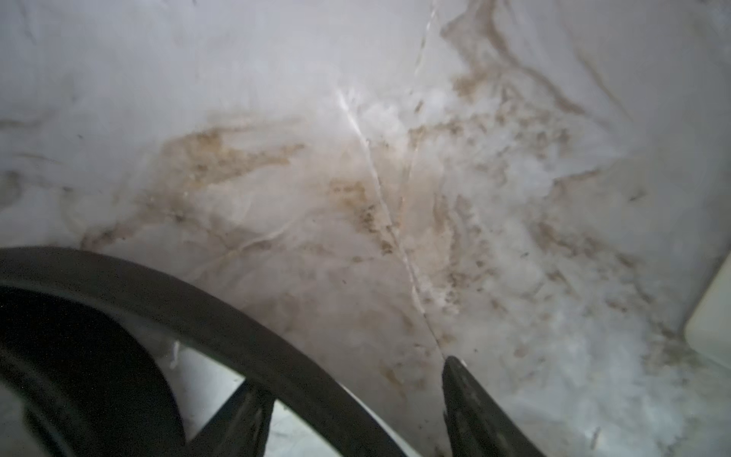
How far into the scene is point (157, 44), counting from the camera? roughly 9.8 centimeters
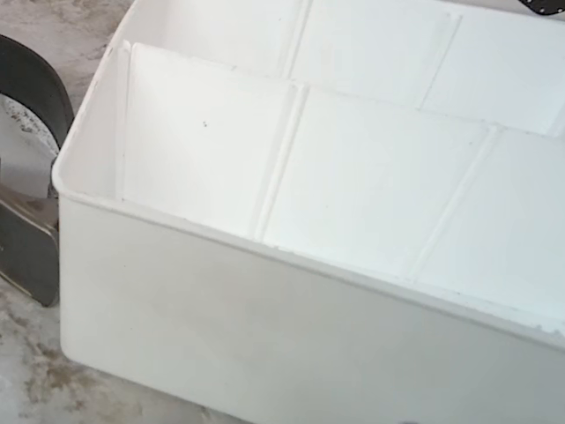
How far into the scene is point (105, 18), counting from the camera? roughly 35.9 centimeters
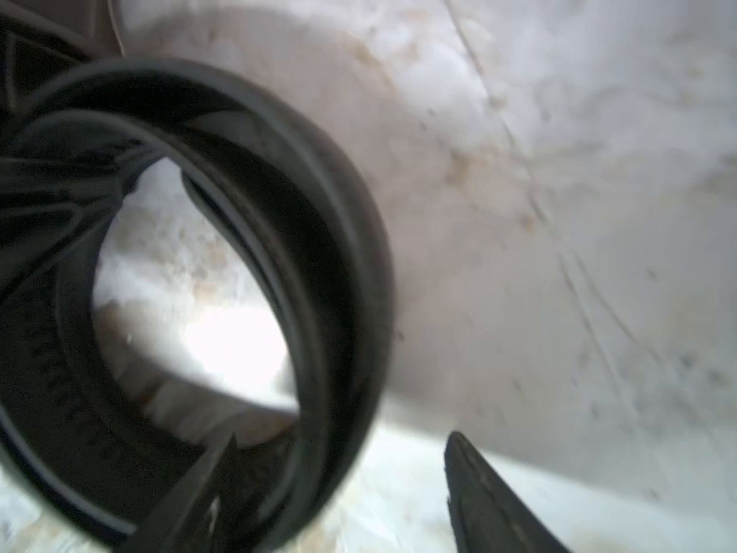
How far into the scene is point (388, 53), counting from the camera? roughly 8.4 centimeters
